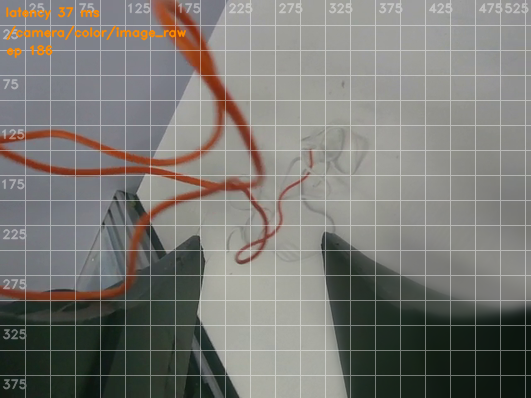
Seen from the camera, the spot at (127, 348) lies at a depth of 0.067 m.
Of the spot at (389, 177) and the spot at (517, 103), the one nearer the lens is the spot at (517, 103).
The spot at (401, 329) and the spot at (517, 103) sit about 0.185 m from each other.
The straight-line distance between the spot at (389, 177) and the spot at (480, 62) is 0.089 m.
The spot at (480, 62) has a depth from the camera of 0.201 m.
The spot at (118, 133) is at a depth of 0.560 m.
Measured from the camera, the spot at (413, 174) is 0.215 m away.
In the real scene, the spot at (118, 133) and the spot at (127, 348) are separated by 0.564 m, point to point.
